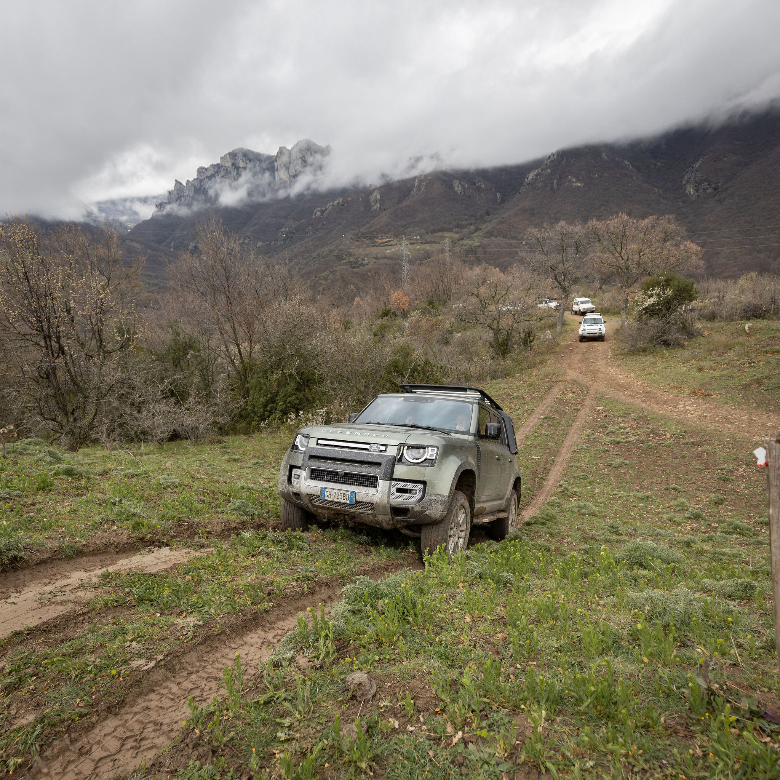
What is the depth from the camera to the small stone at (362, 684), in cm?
262.1
